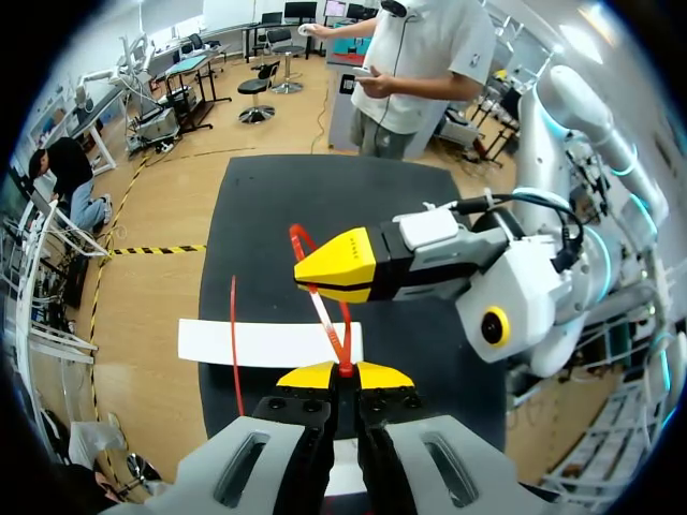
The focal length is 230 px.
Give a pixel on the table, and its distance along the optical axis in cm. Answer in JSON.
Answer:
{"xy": [268, 192], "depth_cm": 50.5}

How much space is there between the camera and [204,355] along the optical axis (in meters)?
0.257

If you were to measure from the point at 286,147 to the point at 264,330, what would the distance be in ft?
5.714

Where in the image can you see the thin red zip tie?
(325, 321)

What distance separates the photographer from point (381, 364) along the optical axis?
404 millimetres

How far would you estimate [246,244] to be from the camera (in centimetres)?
44.6

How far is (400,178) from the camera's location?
23.48 inches

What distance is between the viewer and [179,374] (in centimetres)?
89.1

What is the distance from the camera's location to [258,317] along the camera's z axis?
1.300ft

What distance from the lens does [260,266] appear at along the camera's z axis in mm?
434

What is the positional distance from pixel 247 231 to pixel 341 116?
4.458 ft

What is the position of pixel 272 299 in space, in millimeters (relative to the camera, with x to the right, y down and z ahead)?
(-146, 66, 414)

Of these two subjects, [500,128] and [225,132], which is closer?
[225,132]

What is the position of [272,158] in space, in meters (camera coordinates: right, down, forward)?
(-0.210, -0.294, 0.550)

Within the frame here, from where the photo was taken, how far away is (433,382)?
1.320ft

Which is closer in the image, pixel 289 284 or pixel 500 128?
pixel 289 284

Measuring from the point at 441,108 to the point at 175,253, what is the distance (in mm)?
2074

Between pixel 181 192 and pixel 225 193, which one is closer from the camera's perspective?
pixel 225 193

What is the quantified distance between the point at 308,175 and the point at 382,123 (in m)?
0.390
